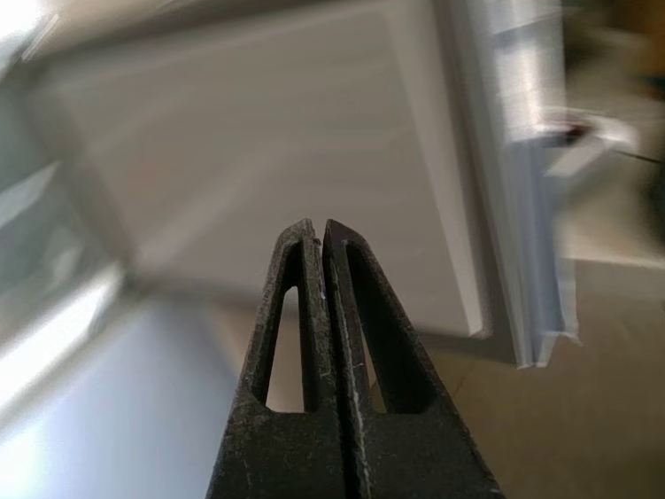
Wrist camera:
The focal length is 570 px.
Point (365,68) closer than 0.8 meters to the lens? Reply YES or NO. YES
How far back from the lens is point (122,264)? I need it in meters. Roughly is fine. 0.81 meters
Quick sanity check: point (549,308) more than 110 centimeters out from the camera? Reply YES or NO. NO
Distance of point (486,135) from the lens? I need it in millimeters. 413 millimeters
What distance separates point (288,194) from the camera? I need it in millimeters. 545 millimeters
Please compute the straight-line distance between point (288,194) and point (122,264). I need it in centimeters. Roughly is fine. 38 centimeters
